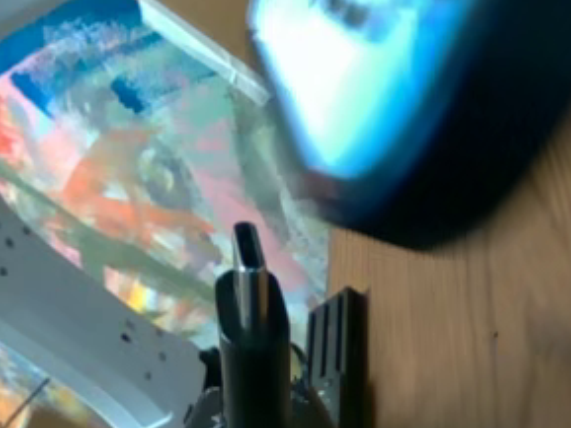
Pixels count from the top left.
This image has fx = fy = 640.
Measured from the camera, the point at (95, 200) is forty-four inches away.
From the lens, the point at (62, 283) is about fifteen inches away.
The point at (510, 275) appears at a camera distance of nineteen inches.
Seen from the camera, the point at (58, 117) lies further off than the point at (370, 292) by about fourteen inches.
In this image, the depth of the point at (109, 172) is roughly forty-two inches.
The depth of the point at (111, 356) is fifteen inches.
